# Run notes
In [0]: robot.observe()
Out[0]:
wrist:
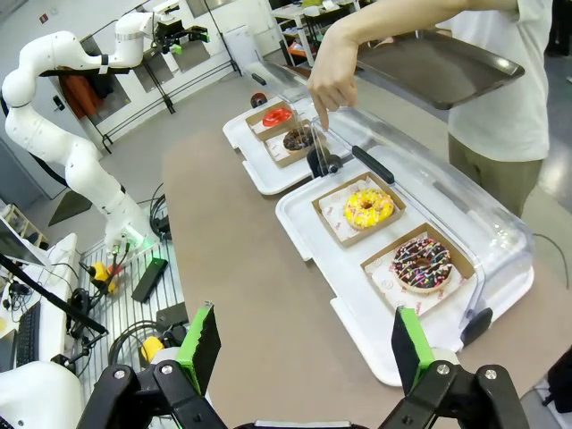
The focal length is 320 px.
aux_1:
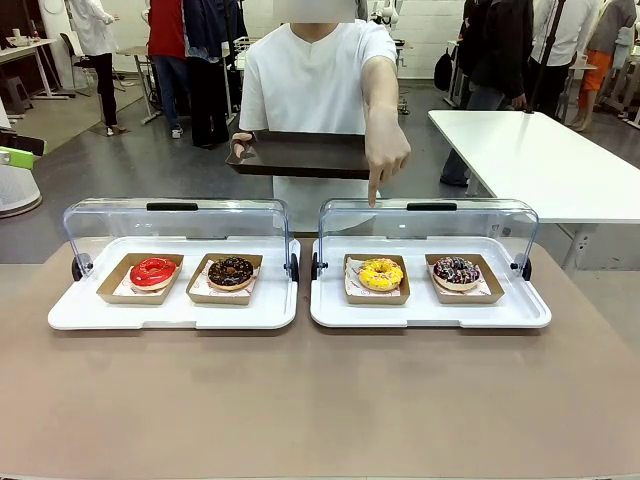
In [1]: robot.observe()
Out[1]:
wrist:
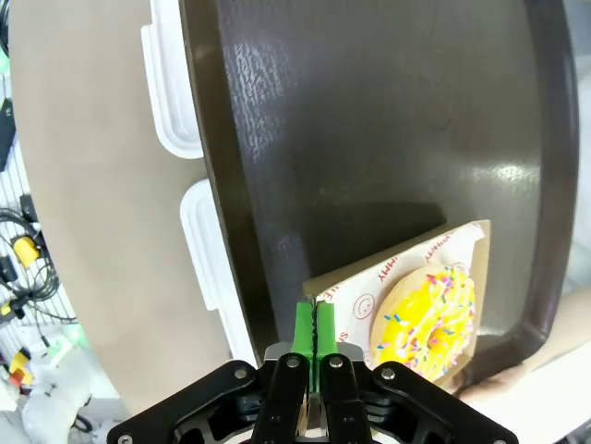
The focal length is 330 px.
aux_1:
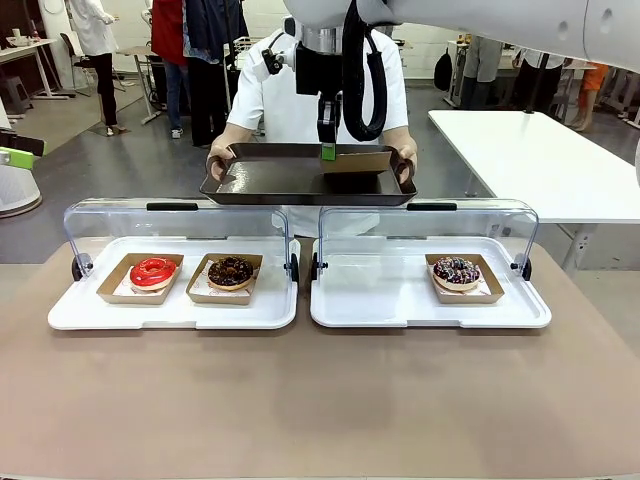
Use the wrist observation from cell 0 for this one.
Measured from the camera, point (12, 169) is 11 ft away.
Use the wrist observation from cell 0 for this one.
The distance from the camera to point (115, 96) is 12 ft.
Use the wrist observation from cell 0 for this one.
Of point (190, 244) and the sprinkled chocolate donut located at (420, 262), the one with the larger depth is point (190, 244).
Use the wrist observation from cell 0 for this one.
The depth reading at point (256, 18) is 12 ft.
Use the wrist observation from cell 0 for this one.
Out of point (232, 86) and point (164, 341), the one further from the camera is point (232, 86).
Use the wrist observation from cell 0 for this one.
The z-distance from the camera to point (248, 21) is 12 ft.
